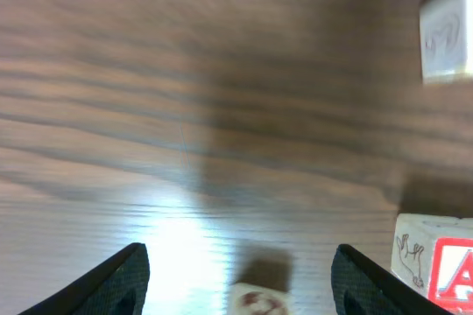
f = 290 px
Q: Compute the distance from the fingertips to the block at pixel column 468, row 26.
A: 0.118 m
